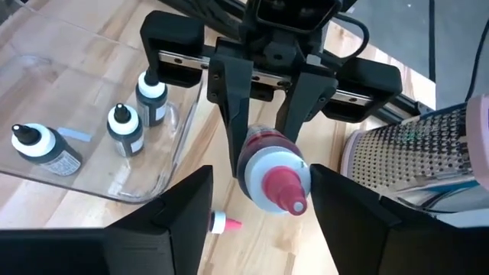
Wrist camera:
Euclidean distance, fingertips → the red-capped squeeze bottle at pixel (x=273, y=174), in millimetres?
10 millimetres from the fingertips.

